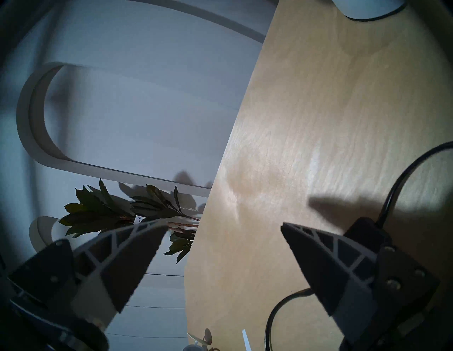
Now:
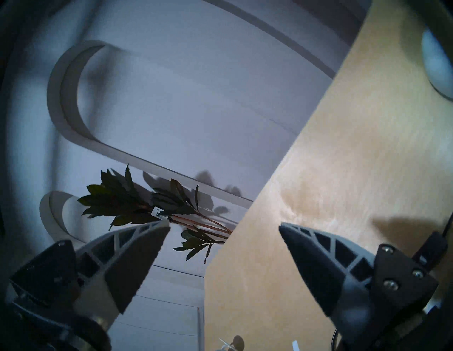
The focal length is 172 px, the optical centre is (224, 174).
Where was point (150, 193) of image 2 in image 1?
[129, 202]
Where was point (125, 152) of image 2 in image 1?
[98, 166]
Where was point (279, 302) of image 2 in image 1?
[231, 289]
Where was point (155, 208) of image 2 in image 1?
[137, 217]
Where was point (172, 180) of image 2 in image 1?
[148, 186]
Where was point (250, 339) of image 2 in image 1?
[215, 331]
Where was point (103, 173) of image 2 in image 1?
[78, 190]
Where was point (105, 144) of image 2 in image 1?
[77, 161]
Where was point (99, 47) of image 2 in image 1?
[58, 68]
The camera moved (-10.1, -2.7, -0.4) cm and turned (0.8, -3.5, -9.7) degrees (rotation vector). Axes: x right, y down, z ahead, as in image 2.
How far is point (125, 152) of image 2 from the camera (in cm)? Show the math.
Same point in image 1: (98, 166)
Lens distortion: too large to triangulate
Estimated depth: about 144.2 cm
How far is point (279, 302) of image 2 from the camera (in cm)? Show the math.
Same point in image 1: (231, 289)
Lens distortion: too large to triangulate
Estimated depth: about 27.3 cm
